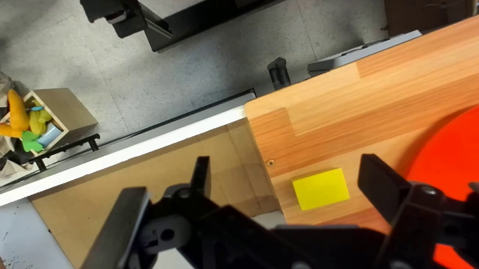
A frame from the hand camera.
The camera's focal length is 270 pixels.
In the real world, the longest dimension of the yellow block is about 4.9 centimeters.
